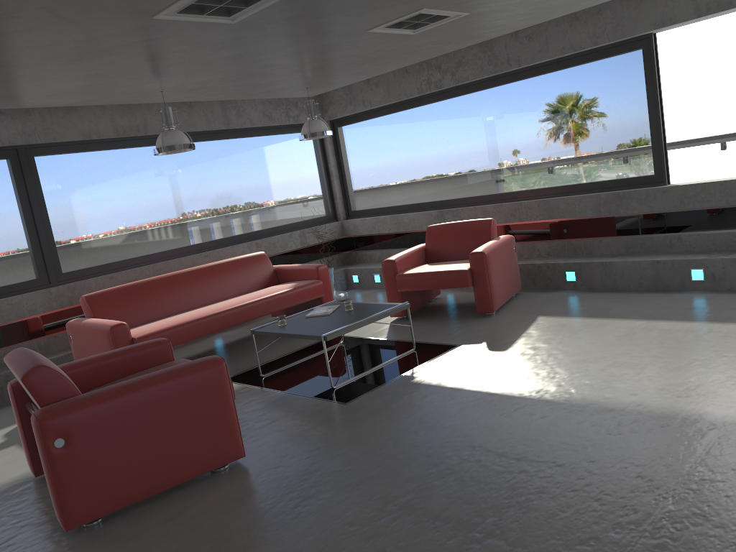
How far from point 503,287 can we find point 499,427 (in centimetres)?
298

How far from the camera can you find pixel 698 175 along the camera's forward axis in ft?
27.5

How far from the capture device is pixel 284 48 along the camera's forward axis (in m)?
5.00

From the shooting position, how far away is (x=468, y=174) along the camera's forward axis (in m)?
8.13

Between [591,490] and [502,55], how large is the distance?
18.3 ft

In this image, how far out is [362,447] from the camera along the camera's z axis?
376cm

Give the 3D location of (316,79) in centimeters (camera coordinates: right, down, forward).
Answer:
(-54, -207, 671)

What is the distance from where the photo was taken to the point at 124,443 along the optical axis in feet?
11.1

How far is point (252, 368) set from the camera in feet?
19.4

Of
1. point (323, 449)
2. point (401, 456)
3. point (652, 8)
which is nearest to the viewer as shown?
point (401, 456)

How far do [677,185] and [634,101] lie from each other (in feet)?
3.26

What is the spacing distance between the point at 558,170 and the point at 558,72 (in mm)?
1076

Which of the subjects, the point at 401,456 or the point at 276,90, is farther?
the point at 276,90

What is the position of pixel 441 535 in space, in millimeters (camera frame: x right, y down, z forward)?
(316, 1112, 2735)

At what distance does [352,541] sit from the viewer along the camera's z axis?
2801 millimetres

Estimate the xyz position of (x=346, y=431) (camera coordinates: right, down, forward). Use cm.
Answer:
(-14, 99, 404)

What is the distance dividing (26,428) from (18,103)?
289cm

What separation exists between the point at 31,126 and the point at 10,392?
367cm

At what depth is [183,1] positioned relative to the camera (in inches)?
135

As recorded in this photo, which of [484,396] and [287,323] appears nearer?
[484,396]

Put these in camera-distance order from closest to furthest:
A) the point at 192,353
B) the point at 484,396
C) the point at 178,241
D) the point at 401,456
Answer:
the point at 401,456 < the point at 484,396 < the point at 192,353 < the point at 178,241

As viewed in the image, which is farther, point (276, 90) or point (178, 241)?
point (178, 241)

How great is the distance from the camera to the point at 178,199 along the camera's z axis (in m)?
7.90
